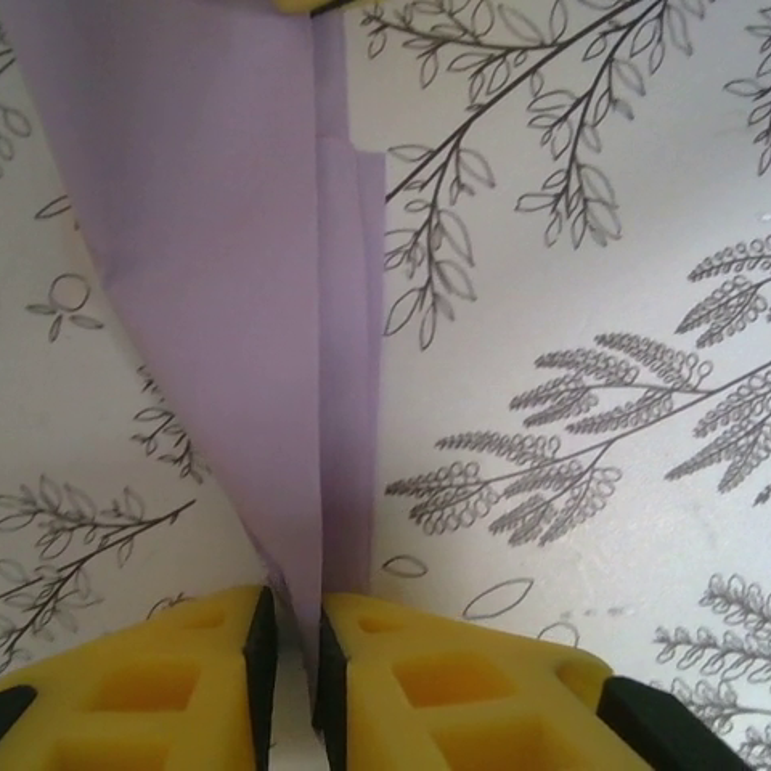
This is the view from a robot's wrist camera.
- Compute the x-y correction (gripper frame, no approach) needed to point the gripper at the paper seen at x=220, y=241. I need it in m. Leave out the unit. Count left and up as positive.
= [+0.014, +0.051]
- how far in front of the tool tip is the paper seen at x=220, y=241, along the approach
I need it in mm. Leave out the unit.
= 21
